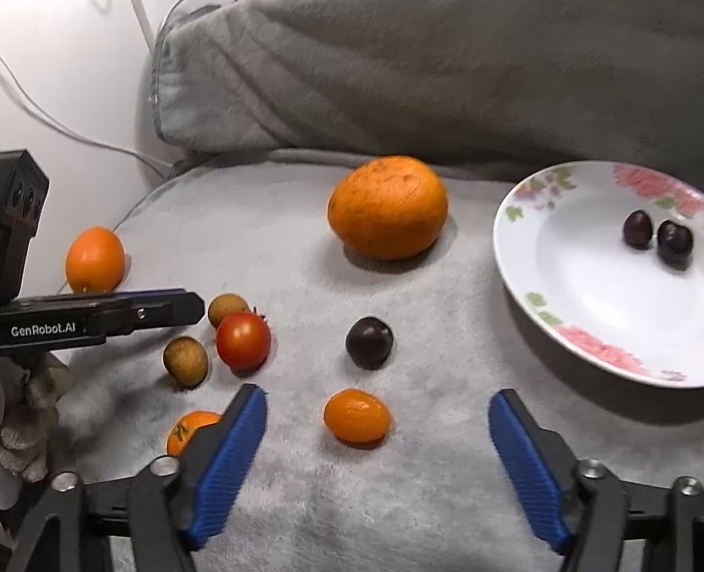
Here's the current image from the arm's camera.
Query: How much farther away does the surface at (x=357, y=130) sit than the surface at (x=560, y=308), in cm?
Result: Estimated 16.1 centimetres.
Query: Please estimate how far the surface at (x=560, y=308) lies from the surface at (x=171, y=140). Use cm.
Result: Close to 44.8 centimetres.
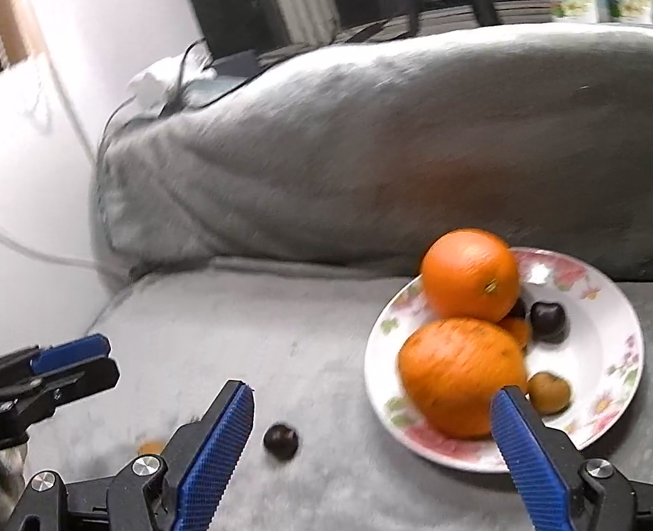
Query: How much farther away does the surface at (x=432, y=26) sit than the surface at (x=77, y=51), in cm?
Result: Estimated 42.6 centimetres.
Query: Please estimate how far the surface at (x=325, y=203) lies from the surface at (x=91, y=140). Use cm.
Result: Close to 40.8 centimetres.
